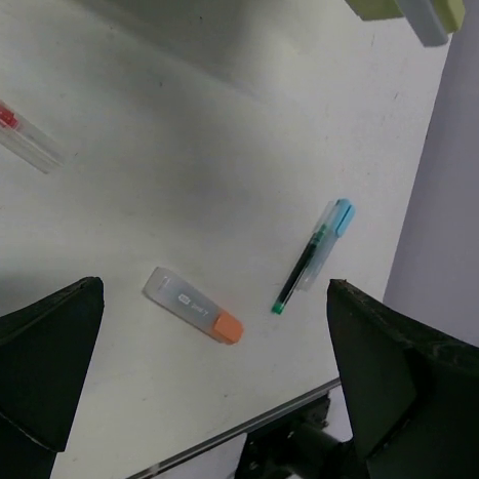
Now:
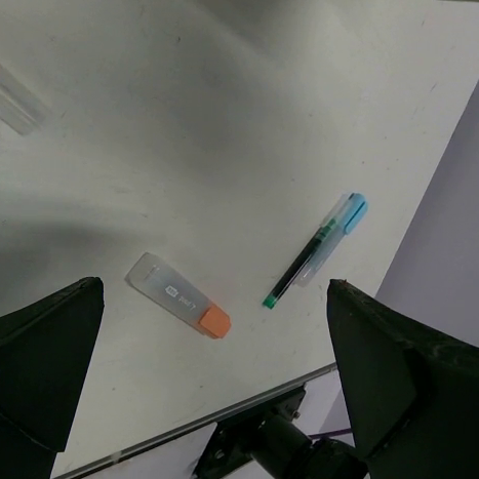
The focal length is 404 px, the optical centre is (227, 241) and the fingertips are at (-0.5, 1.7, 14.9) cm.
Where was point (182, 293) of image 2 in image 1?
[194, 301]
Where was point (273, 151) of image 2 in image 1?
[256, 167]
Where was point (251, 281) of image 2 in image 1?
[257, 288]
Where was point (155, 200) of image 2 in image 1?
[159, 219]
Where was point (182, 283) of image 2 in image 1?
[193, 292]
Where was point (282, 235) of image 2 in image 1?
[278, 243]
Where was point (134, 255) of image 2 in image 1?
[147, 270]
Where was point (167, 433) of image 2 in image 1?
[200, 445]
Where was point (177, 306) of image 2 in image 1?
[191, 313]
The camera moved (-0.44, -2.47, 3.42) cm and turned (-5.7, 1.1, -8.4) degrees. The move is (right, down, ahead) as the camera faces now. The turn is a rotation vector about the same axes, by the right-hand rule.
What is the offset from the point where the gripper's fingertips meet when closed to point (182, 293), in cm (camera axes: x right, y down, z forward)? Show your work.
In image 1: (194, 301)
Lens distortion: small
Corrected for the turn = (194, 301) rotated by (5.7, -1.1, 8.4) degrees = (181, 255)
Shift in y = 255 − 293 = -38 px
Pixels from centre = 255 − 241 = 14 px
Depth = (focal length × move down − pixels from centre × move ahead) / shift = (404 × (-2.47) − 14 × 3.42) / (-38) = (-997.88 − 47.88) / (-38) = -1045.76 / (-38) = 27.5 cm
Right of the camera = (x − centre x) × depth / focal length = (182 − 227) × 27.5 / 404 = -3.1 cm
Down from the camera = (y − centre y) × depth / focal length = (293 − 241) × 27.5 / 404 = 3.5 cm
Offset = (right, down, depth) − fingertips = (-3.1, 3.5, 27.5) − (-0.5, 1.7, 14.9) = (-2.6, 1.8, 12.6) cm
Would the fingertips close on that exact spot? no
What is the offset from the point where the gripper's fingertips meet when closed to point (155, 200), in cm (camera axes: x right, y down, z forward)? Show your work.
In image 1: (159, 219)
Lens distortion: small
Corrected for the turn = (159, 219) rotated by (5.7, -1.1, 8.4) degrees = (157, 168)
Shift in y = 168 − 200 = -32 px
Pixels from centre = 168 − 241 = -73 px
Depth = (focal length × move down − pixels from centre × move ahead) / shift = (404 × (-2.47) − (-73) × 3.42) / (-32) = (-997.88 − (-249.66)) / (-32) = -748.22 / (-32) = 23.4 cm
Right of the camera = (x − centre x) × depth / focal length = (155 − 227) × 23.4 / 404 = -4.2 cm
Down from the camera = (y − centre y) × depth / focal length = (200 − 241) × 23.4 / 404 = -2.4 cm
Offset = (right, down, depth) − fingertips = (-4.2, -2.4, 23.4) − (-0.5, 1.7, 14.9) = (-3.7, -4.1, 8.5) cm
Would the fingertips close on that exact spot? no
